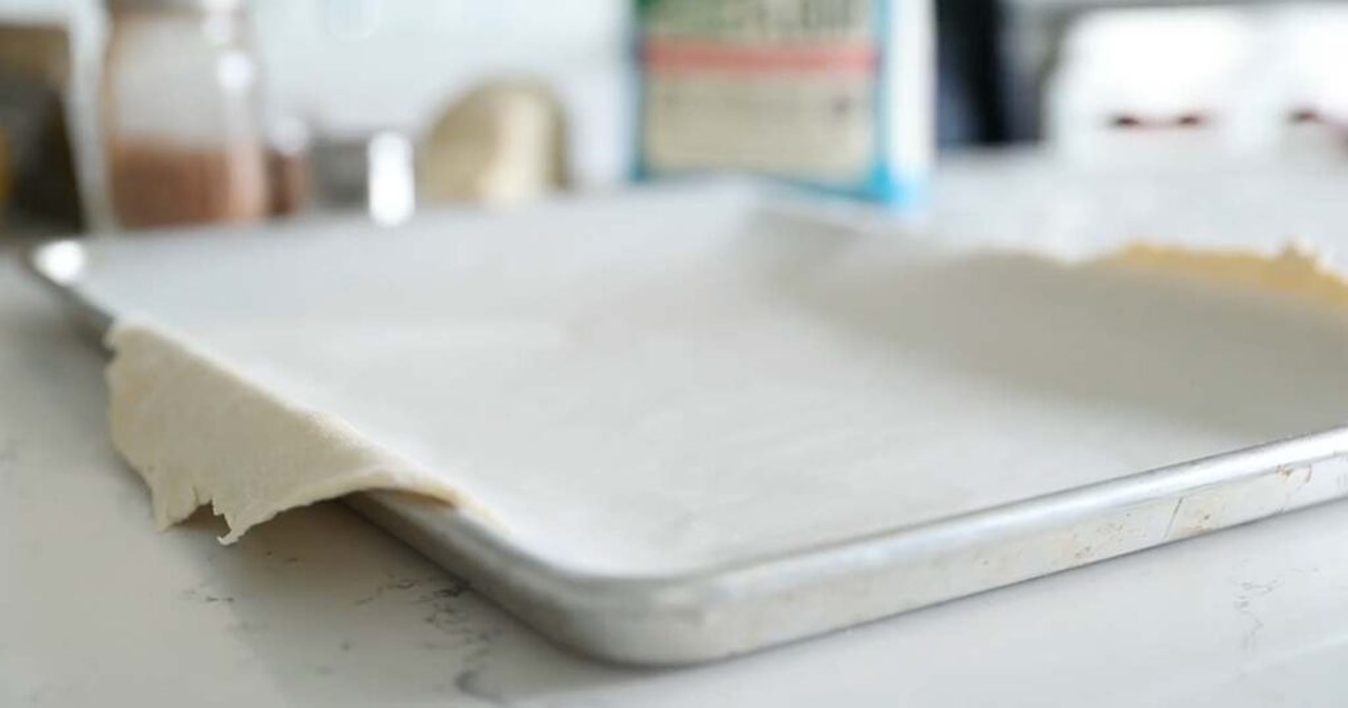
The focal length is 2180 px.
Depth to pixel (59,177), please. (Unit: cm)
Answer: 130.0
Checking: how far is the rolled out pie dough located at (233,440) from my camera right now? (Unit: cm)
Answer: 75.4
Tell me if the blurred beige object is nearer to the camera than 90 cm.
Answer: No.
